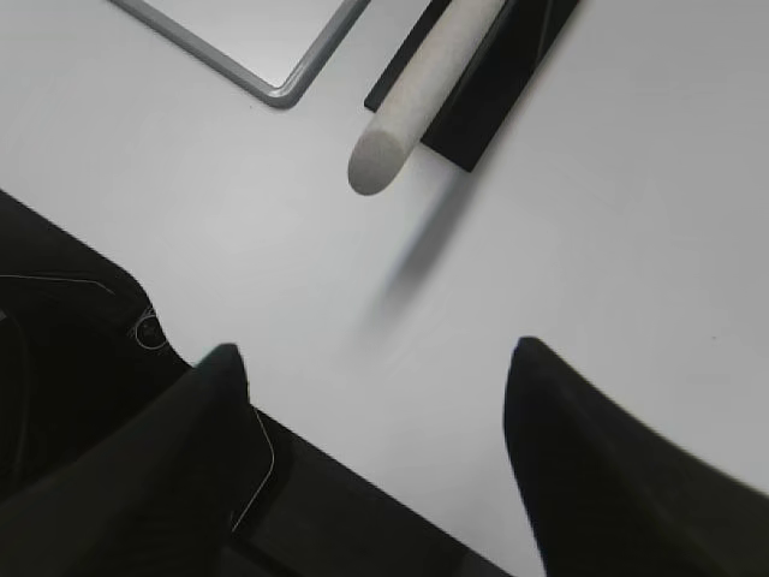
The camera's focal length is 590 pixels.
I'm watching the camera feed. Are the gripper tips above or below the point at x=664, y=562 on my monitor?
In the frame, the gripper tips are above the point at x=664, y=562.
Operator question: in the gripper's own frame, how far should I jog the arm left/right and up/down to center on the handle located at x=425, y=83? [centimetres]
Shift 1.8 centimetres to the right and 4.6 centimetres up.
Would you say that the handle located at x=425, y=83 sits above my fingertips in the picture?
Yes.
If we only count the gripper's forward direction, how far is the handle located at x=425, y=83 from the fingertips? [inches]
Still 4.5 inches.
